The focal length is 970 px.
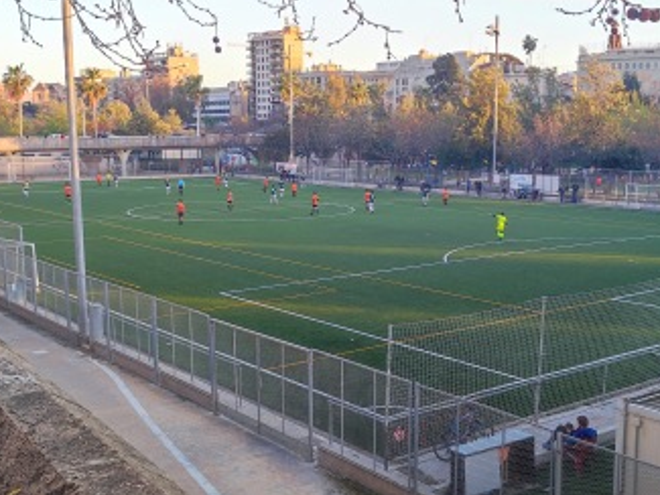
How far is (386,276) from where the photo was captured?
34634mm

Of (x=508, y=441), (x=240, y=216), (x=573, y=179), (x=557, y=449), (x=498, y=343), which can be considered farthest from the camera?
(x=573, y=179)

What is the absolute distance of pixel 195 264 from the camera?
38140mm

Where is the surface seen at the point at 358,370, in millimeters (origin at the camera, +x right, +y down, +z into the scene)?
(425, 1832, 14409)

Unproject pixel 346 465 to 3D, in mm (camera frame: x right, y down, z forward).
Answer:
(243, 3248, 14341)

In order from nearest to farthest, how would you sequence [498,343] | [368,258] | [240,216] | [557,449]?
1. [557,449]
2. [498,343]
3. [368,258]
4. [240,216]

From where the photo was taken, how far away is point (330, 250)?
41477 mm

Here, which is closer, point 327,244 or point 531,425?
point 531,425

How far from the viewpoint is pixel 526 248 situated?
138 feet

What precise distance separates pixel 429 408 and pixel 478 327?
177 inches

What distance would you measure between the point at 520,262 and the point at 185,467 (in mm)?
25517

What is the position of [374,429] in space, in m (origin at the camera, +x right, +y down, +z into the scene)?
(0.65, 2.64, 14.00)

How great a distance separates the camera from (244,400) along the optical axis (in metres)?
17.0

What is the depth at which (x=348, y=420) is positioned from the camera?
48.5ft

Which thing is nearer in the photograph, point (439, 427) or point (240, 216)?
point (439, 427)

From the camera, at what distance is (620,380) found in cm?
2011

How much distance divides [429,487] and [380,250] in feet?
93.6

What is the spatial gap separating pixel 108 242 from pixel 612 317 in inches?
1151

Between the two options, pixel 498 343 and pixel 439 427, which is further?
pixel 498 343

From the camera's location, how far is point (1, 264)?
27814 mm

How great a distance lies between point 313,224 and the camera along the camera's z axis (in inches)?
2058

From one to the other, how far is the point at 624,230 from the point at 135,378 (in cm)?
3477

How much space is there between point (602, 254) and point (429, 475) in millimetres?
28279
